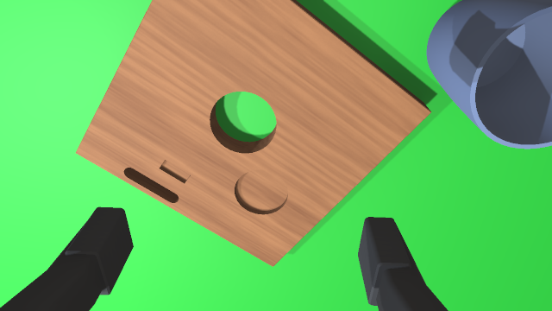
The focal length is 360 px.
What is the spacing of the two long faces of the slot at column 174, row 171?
approx. 1cm
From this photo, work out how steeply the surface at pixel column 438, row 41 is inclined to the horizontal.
approx. 86 deg
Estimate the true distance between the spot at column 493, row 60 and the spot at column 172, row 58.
approx. 21cm
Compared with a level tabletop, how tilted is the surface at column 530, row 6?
approx. 90 deg
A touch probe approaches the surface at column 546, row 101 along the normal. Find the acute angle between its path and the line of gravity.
approx. 88 deg
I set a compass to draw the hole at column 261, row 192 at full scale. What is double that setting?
approx. 4cm
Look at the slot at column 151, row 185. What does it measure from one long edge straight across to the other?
approx. 1cm
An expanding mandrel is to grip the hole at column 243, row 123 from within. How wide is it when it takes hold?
approx. 5cm
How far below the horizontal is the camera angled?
approx. 61 deg
